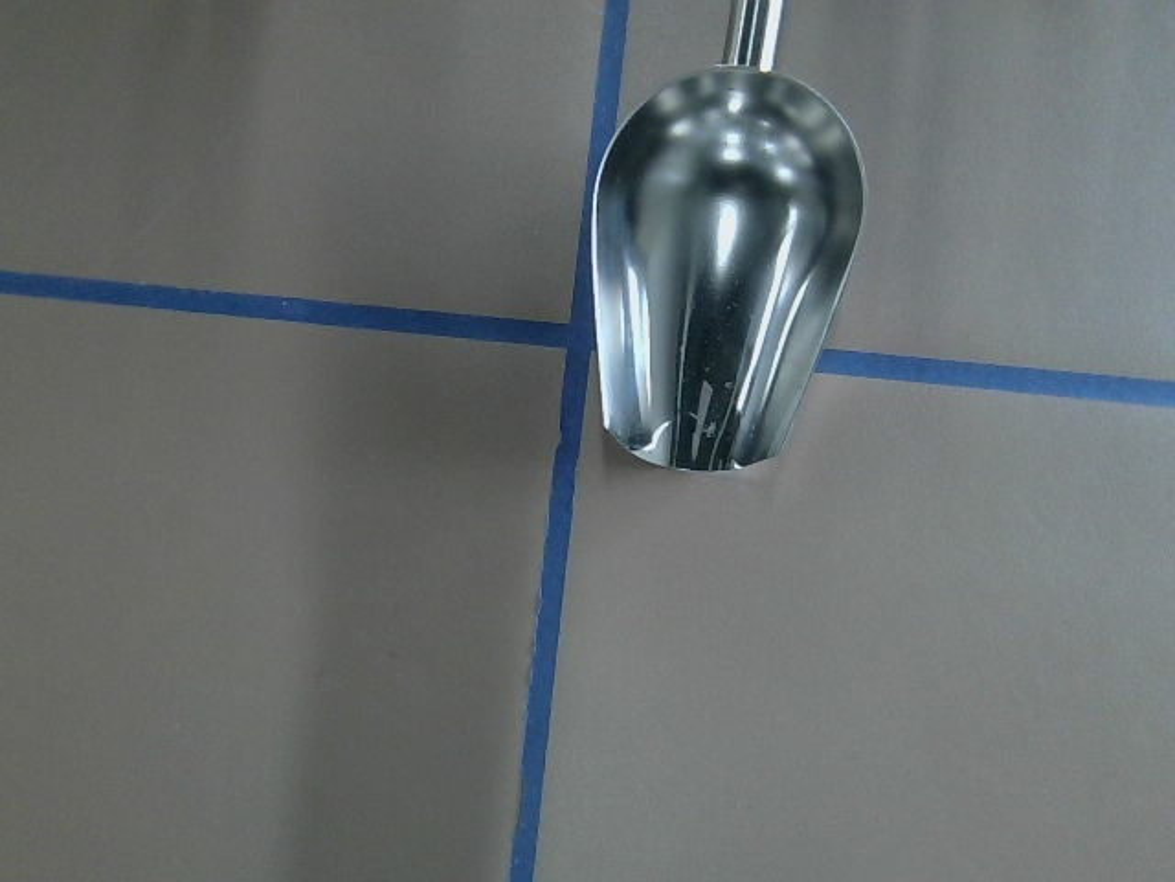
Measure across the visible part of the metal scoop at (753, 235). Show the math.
Actual size ≈ 9.6 cm
Endpoints: (593, 235), (856, 235)
Size in the image = 856 − 593 = 263 px
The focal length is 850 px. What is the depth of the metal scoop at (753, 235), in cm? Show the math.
Depth = focal length × actual size ÷ size in the image = 850 × 9.6 ÷ 263 = 31.0 cm
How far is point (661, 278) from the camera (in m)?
0.319
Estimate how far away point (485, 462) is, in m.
0.352
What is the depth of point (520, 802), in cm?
34.8
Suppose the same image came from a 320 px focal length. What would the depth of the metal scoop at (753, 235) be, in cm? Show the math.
Depth = focal length × actual size ÷ size in the image = 320 × 9.6 ÷ 263 = 11.7 cm
